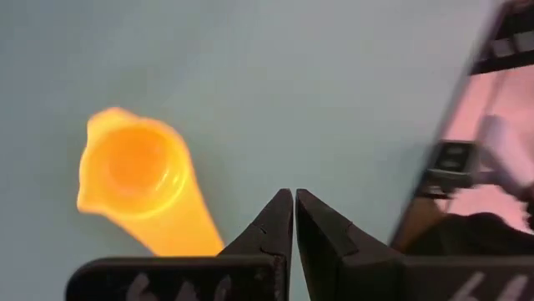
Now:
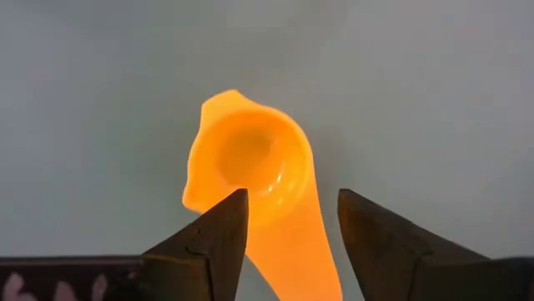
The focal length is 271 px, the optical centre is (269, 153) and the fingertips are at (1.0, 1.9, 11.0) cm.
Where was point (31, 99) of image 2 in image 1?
out of view
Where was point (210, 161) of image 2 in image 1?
[101, 170]
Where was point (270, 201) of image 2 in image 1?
[159, 196]
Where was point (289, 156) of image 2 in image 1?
[171, 161]
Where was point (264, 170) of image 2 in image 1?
[152, 174]
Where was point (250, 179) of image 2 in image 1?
[141, 182]
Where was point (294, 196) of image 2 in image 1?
[177, 190]
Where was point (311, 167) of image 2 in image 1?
[188, 166]
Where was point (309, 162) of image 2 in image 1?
[186, 162]
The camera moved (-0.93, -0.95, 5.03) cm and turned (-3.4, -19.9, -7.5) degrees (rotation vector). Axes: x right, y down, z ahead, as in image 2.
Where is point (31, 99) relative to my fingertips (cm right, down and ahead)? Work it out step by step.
Match in image 1: out of view, so can't triangulate
Estimated depth ≈ 11.3 cm
Right of the camera ≈ -10.1 cm
Down from the camera ≈ -2.3 cm
Offset = (right, down, depth) - fingertips = (-10.1, -2.3, 11.3) - (1.0, 1.9, 11.0) = (-11.1, -4.2, 0.3) cm
Is that point where the fingertips would close? no
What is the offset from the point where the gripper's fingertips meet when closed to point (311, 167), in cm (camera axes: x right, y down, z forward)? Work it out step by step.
Match in image 1: (188, 166)
Lens distortion: small
Without the rotation = (188, 166) rotated by (3.4, 19.9, 7.5) degrees = (284, 145)
Parallax in x = 284 - 311 = -27 px
Pixels from centre = 284 - 269 = 15 px
Depth = (focal length * move right - pixels from centre * move ahead) / parallax = (271 * (-0.93) - 15 * 5.03) / (-27) = (-252.03 - 75.45) / (-27) = -327.48 / (-27) = 12.1 cm
Right of the camera = (x - centre x) * depth / focal length = (311 - 269) * 12.1 / 271 = 1.9 cm
Down from the camera = (y - centre y) * depth / focal length = (167 - 153) * 12.1 / 271 = 0.6 cm
Offset = (right, down, depth) - fingertips = (1.9, 0.6, 12.1) - (1.0, 1.9, 11.0) = (0.9, -1.3, 1.1) cm
Is that point where the fingertips would close? no
